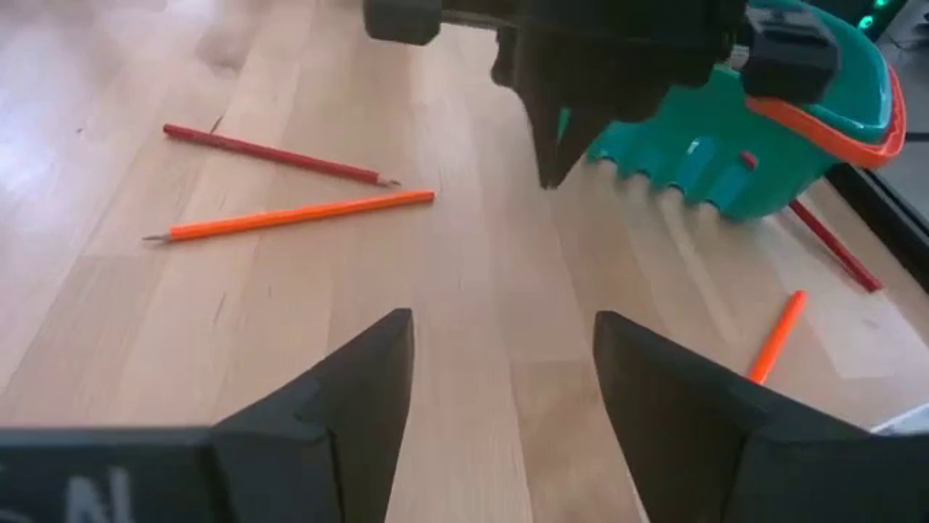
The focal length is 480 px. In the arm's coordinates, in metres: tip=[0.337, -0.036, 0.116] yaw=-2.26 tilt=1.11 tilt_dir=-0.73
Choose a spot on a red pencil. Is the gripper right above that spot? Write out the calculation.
Red pencil: at (832, 243)
Going straight down, the gripper lands at: (462, 506)
Error right in the picture: about 0.252 m
Error up in the picture: about 0.170 m
Picture right, in the arm's axes = (cos(yaw), sin(yaw)) = (cos(-2.26), sin(-2.26)) = (-0.636, -0.772)
Picture up, in the arm's axes = (-sin(yaw), cos(yaw)) = (0.772, -0.636)
Move = error right * picture right + error up * picture up = 0.252 * (-0.636, -0.772) + 0.170 * (0.772, -0.636) = (-0.029, -0.303) m
Target = tip + move = (0.337, -0.036) + (-0.029, -0.303) = (0.308, -0.339) m
Distance to move = sqrt((-0.029)^2 + (-0.303)^2) = 0.304 m
Lined up (within 0.02 m)? 0.304 >= 0.02, so no
